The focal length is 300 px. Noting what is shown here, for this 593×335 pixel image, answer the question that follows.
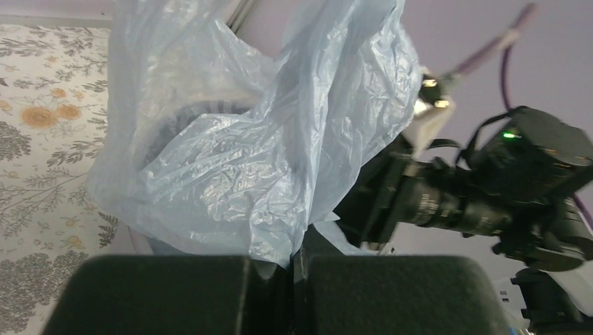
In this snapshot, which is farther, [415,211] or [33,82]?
[33,82]

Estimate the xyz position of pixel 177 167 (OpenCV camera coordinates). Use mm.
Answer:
(-42, -1, 104)

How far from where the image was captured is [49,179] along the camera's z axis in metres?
0.424

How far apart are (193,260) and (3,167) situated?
20.76 inches

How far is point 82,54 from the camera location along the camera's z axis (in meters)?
0.545

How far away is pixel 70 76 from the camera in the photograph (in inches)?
20.20

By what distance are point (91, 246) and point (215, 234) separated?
42.1 cm

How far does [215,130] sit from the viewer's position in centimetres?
11.0

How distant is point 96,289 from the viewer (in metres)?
0.032

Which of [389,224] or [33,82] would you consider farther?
[33,82]

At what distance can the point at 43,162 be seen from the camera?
0.428m

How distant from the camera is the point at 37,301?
0.358 m

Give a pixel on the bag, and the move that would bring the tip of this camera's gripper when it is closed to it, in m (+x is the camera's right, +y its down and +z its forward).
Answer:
(266, 160), offset (-0.009, -0.023, -0.042)

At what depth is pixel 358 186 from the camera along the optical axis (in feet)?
0.766

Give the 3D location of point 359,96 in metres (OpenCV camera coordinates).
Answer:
(0.024, -0.030, 0.120)

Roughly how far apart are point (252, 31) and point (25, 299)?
790 mm

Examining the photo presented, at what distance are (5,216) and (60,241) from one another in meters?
0.067

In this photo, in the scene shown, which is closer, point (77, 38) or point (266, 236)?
point (266, 236)
